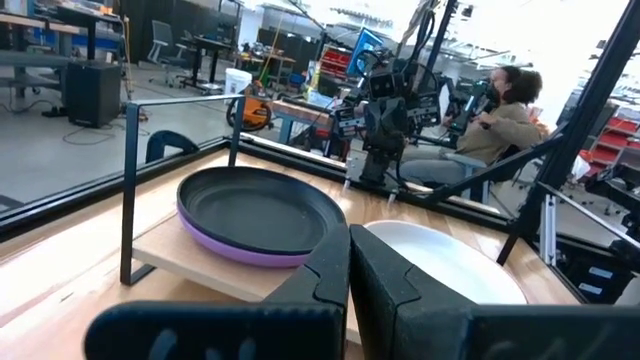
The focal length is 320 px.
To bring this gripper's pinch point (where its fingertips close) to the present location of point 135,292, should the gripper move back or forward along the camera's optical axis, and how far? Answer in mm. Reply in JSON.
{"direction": "forward", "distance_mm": 204}

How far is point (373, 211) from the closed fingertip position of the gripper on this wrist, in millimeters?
561

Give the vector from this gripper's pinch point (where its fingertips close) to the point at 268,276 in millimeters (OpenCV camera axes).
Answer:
(-63, 73, 209)

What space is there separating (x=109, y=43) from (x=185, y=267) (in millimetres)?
4706

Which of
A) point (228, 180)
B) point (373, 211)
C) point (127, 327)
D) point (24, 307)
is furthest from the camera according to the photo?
point (373, 211)

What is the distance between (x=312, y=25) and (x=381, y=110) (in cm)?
434.7

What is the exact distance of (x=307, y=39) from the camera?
4424mm

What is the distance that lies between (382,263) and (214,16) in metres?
5.335

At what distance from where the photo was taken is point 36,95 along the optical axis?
10.605 ft

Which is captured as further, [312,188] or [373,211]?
[373,211]

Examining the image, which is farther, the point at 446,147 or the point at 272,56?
the point at 272,56

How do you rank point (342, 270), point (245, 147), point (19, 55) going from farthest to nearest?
point (19, 55)
point (245, 147)
point (342, 270)

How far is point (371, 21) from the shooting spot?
444.5 centimetres

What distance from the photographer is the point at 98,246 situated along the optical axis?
35.8 centimetres

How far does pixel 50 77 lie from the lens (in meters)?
3.189

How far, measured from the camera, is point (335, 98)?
197.4 cm

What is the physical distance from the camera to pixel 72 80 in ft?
9.248

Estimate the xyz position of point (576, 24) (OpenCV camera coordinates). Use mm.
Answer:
(3055, -1900, 3848)

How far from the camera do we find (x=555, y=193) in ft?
2.089

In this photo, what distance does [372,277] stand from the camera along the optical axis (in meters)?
0.073

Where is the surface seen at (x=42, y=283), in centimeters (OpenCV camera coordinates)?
(-25.8, 9.3, 29.5)

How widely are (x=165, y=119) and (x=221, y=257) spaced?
3717mm

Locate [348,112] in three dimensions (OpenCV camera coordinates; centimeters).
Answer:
(4.9, -13.0, 60.3)

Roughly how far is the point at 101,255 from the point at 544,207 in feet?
2.529

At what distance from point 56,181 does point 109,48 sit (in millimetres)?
2681

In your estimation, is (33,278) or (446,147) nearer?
(33,278)

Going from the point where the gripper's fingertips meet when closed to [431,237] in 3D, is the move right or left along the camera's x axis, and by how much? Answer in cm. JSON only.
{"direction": "right", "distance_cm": 15.1}
